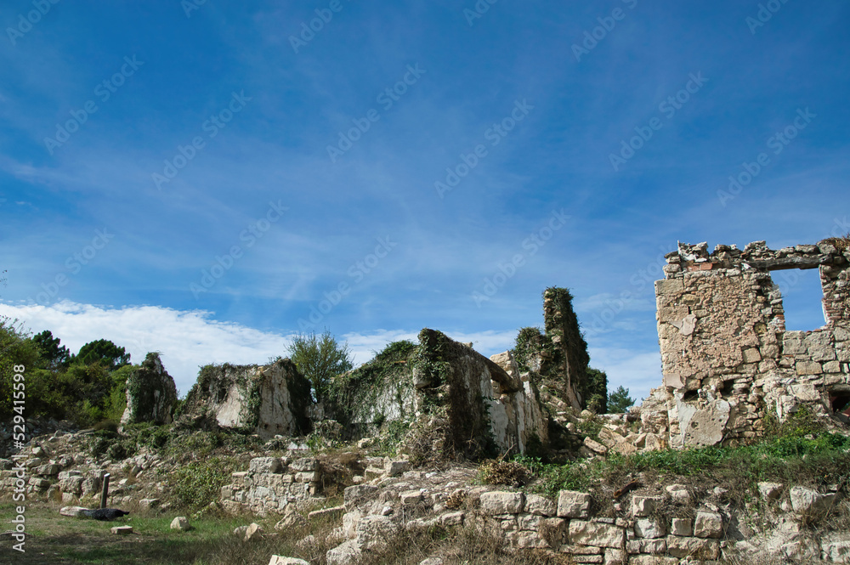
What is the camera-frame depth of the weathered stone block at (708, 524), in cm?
546.1
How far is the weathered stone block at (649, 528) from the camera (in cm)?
561.3
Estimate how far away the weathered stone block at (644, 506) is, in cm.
569.5
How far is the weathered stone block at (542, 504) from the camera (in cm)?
614.5
